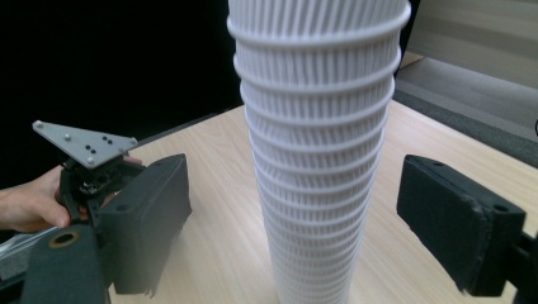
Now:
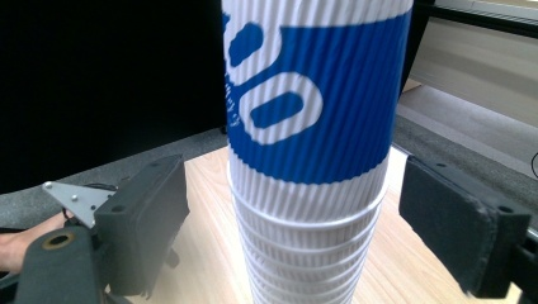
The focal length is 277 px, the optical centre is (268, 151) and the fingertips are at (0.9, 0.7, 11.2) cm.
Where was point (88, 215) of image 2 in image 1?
[83, 155]
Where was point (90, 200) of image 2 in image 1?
[84, 140]
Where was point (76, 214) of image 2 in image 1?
[70, 153]
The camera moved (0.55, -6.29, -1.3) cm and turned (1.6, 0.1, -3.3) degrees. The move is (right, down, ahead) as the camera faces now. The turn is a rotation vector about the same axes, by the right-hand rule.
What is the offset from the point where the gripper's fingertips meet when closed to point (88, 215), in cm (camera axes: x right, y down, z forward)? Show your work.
Match in image 1: (83, 155)
Lens distortion: small
Corrected for the turn = (83, 155) rotated by (-1.6, -0.1, 3.3) degrees = (82, 152)
Disparity in y = 152 - 215 = -63 px
Pixels from centre = 152 - 151 = 1 px
Depth = (focal length · move down - pixels from centre · move ahead) / disparity = (277 · (-6.29) - 1 · (-1.3)) / (-63) = (-1742.33 - (-1.3)) / (-63) = -1741.03 / (-63) = 27.6 cm
Right of the camera ≈ -18.2 cm
Down from the camera ≈ 6.5 cm
Offset = (right, down, depth) - fingertips = (-18.2, 6.5, 27.6) - (0.9, 0.7, 11.2) = (-19.1, 5.8, 16.4) cm
If I closed now, would that point be between the fingertips? no
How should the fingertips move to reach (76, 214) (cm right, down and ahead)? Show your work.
Match in image 1: (70, 153)
Lens distortion: small
Corrected for the turn = (70, 153) rotated by (-1.6, -0.1, 3.3) degrees = (69, 149)
Disparity in y = 149 - 214 = -65 px
Pixels from centre = 149 - 151 = -2 px
Depth = (focal length · move down - pixels from centre · move ahead) / disparity = (277 · (-6.29) - (-2) · (-1.3)) / (-65) = (-1742.33 - 2.6) / (-65) = -1744.93 / (-65) = 26.8 cm
Right of the camera ≈ -18.8 cm
Down from the camera ≈ 6.2 cm
Offset = (right, down, depth) - fingertips = (-18.8, 6.2, 26.8) - (0.9, 0.7, 11.2) = (-19.7, 5.5, 15.6) cm
If I closed now, would that point be between the fingertips? no
